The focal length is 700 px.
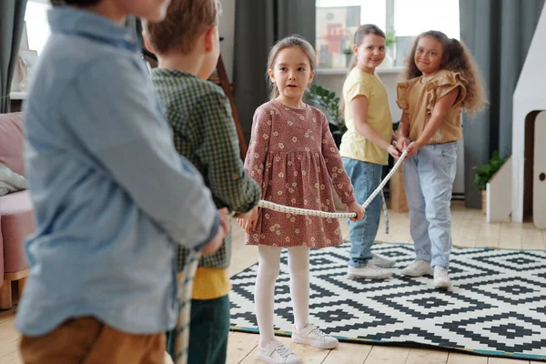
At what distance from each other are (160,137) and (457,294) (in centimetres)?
208

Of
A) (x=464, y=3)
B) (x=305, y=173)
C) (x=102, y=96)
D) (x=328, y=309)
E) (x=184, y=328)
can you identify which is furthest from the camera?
(x=464, y=3)

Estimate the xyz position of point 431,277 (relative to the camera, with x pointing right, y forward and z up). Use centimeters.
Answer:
(68, 298, -41)

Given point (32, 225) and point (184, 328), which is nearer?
point (184, 328)

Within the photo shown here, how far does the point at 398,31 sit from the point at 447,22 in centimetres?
37

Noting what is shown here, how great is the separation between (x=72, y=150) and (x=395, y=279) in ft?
7.47

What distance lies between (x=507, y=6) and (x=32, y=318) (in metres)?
4.53

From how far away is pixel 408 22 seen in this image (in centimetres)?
525

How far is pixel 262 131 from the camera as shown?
6.53ft

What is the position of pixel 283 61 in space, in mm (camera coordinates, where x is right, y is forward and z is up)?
(31, 2066, 358)

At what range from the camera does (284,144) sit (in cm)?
201

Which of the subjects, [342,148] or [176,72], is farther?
[342,148]

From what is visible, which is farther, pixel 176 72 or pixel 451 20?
pixel 451 20

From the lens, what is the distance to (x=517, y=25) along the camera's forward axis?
4746 mm

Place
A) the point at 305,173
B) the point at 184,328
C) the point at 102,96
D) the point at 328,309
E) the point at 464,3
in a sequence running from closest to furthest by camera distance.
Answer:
1. the point at 102,96
2. the point at 184,328
3. the point at 305,173
4. the point at 328,309
5. the point at 464,3

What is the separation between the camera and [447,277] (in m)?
2.78

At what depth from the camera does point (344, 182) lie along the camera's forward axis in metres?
2.06

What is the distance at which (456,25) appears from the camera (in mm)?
5133

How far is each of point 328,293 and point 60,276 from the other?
1.98 metres

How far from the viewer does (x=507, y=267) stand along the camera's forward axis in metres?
3.13

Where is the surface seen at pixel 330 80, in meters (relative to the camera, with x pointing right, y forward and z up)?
(0.45, 5.45, 0.79)

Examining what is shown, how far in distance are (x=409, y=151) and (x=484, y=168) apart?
193 centimetres

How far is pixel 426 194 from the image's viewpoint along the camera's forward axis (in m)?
2.95
